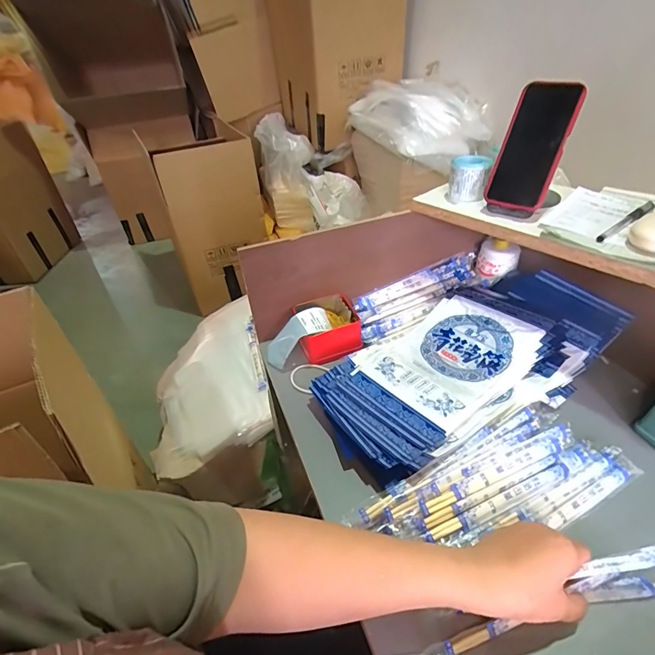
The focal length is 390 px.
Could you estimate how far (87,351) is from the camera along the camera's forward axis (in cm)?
171.7

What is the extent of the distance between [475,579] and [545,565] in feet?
0.202

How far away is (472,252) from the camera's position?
74.6 centimetres

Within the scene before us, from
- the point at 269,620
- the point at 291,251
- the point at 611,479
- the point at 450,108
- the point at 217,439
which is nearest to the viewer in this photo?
the point at 269,620

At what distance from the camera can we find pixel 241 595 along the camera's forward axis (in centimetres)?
29.7

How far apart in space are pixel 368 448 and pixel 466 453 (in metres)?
0.113

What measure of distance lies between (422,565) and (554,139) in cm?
53.5

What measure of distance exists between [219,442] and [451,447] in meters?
0.528

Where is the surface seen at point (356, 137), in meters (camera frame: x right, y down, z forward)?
(0.113, -0.746, 1.534)

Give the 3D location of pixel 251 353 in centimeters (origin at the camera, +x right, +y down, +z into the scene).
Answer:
(-17.9, 6.2, 92.0)

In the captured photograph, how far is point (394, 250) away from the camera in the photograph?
705mm

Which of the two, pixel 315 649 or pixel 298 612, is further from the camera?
pixel 315 649

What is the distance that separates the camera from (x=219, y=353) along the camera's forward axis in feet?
3.102

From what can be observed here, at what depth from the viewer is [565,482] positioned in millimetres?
441

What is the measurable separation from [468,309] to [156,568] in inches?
21.03

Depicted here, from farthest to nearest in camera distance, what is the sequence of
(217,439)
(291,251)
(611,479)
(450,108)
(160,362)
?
1. (160,362)
2. (450,108)
3. (217,439)
4. (291,251)
5. (611,479)

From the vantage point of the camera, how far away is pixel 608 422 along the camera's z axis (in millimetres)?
518

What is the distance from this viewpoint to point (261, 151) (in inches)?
72.73

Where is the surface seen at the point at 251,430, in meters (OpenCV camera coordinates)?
(-0.160, 0.217, 0.821)

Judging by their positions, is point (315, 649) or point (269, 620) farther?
point (315, 649)

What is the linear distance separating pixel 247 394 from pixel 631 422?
0.683m

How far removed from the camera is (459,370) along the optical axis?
1.808 feet

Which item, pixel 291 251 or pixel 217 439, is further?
pixel 217 439
